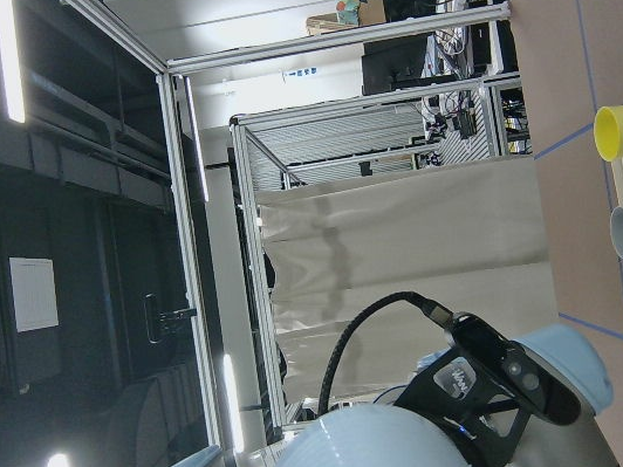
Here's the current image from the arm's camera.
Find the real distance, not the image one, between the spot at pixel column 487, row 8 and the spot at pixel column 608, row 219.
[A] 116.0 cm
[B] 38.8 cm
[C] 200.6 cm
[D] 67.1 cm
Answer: D
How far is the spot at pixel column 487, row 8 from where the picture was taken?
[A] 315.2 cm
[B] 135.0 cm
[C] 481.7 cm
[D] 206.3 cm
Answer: B
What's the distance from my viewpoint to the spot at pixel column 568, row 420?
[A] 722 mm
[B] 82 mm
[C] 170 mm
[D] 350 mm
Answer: D
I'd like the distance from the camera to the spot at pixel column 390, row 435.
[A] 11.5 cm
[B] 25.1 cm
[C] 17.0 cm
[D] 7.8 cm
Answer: B
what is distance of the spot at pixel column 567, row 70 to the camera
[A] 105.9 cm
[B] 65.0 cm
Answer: A
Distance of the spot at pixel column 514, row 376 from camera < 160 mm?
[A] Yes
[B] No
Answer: B
